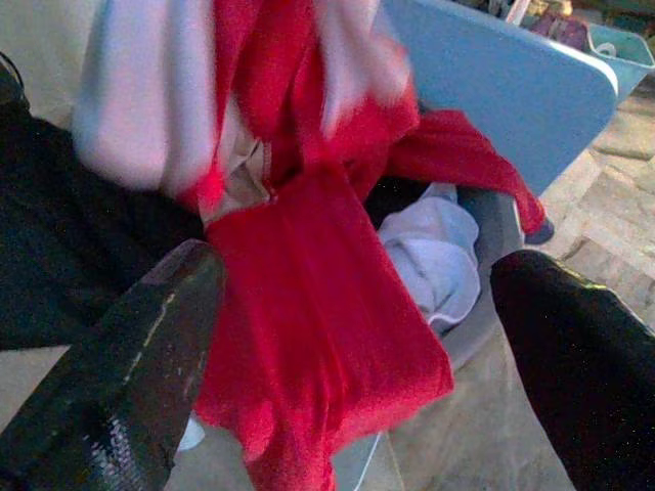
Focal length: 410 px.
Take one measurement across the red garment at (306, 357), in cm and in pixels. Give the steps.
Real span ≈ 13.5 cm
Endpoints: (227, 215), (353, 440)
Span in pixels = √((353 − 227)² + (440 − 215)²) = 258 px
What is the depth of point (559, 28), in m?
1.508
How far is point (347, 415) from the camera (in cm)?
17.0
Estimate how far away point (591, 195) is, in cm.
120.3
